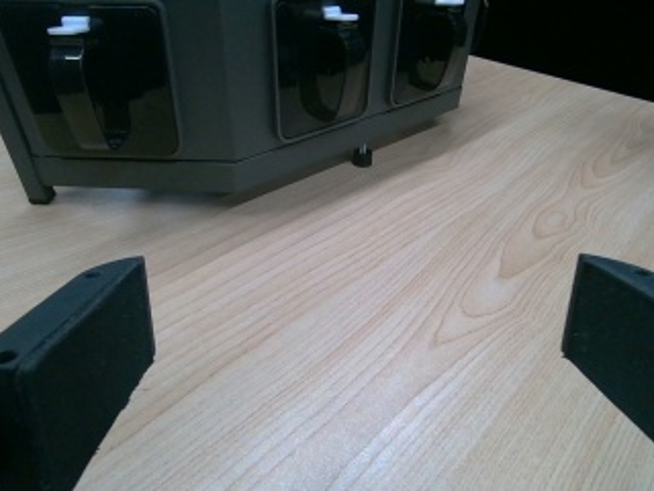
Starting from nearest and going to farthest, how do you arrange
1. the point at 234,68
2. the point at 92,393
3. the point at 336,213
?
the point at 92,393 → the point at 234,68 → the point at 336,213

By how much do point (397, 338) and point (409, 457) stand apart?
0.057 metres

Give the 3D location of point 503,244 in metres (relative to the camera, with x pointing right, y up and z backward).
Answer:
(0.107, 0.001, -0.274)

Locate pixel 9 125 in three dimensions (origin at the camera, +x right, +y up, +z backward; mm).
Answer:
(-176, 66, -238)

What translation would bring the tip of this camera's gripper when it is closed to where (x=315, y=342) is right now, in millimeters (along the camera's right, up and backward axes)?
(-11, -36, -87)

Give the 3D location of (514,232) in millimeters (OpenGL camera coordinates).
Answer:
(118, 8, -286)

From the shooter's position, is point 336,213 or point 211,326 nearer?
point 211,326

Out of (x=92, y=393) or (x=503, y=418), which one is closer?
(x=92, y=393)

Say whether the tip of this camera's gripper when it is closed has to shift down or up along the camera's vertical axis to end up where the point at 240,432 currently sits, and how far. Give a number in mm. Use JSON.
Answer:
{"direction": "down", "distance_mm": 61}

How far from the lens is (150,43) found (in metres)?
0.209

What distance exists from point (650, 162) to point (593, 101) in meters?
0.172

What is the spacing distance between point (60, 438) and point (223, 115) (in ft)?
0.652

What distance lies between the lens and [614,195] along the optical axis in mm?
335

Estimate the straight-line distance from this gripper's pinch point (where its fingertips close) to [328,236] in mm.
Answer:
154

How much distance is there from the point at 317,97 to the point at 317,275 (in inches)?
4.23

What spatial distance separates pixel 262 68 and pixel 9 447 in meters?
0.215

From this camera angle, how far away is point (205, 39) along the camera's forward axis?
0.692ft

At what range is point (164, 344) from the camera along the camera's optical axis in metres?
0.193

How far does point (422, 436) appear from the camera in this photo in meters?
0.168

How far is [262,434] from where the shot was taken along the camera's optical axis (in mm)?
163

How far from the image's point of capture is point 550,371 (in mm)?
198

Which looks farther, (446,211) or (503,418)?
(446,211)

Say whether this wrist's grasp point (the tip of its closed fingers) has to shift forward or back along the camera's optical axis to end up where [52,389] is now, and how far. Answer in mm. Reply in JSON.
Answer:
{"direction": "back", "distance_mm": 54}

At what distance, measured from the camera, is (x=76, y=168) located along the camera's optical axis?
0.257 m

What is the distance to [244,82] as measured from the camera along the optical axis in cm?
23.0

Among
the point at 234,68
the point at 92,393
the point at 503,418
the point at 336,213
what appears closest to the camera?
the point at 92,393

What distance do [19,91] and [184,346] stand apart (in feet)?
0.543
